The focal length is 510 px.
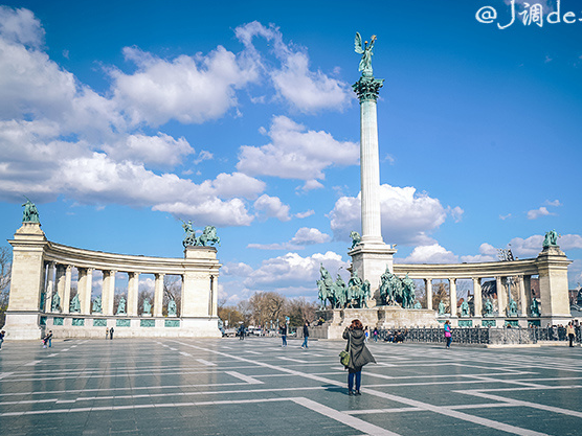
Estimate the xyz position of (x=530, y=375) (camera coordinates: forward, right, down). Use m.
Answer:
(17.51, 8.27, 5.47)

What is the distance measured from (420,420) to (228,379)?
8.86 meters

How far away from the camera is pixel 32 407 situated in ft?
37.9

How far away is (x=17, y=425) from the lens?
9.58 metres

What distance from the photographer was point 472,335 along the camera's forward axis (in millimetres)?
37685

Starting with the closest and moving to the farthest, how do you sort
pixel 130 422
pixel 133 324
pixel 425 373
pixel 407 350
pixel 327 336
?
pixel 130 422, pixel 425 373, pixel 407 350, pixel 327 336, pixel 133 324

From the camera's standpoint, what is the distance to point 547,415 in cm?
1011

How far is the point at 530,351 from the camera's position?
3110 centimetres

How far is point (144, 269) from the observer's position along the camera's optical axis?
74538 mm

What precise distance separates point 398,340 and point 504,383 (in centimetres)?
2791

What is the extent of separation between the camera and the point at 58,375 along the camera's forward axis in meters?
18.5

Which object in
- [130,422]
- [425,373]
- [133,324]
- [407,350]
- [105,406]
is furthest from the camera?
[133,324]

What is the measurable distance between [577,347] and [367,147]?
92.5ft

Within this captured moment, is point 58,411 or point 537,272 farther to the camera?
point 537,272

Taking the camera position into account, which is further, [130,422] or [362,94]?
[362,94]

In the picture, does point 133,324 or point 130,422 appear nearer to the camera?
point 130,422

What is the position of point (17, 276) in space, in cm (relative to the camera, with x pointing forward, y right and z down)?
(5565, -2964, 635)

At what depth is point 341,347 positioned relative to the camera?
37301 millimetres

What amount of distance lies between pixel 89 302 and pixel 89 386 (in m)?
57.5

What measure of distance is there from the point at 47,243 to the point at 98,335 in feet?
48.2

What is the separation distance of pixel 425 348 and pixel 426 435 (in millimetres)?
27203

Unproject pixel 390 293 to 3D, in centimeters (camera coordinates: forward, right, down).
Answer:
(4917, 968, 729)

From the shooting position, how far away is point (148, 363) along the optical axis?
936 inches
